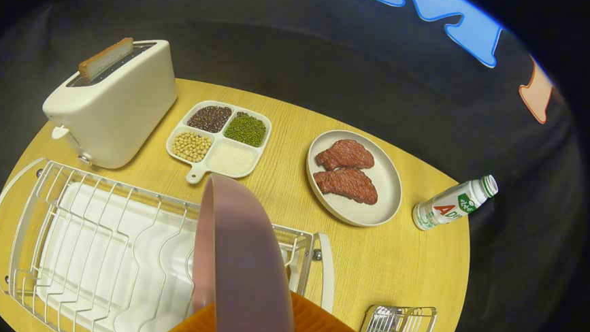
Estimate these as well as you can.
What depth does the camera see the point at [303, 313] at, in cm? 8.9
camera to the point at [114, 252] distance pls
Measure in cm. 20.0
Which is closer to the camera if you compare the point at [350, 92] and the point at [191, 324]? point at [191, 324]
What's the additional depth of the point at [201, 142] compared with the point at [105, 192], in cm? 10.8
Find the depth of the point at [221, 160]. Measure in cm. 33.7
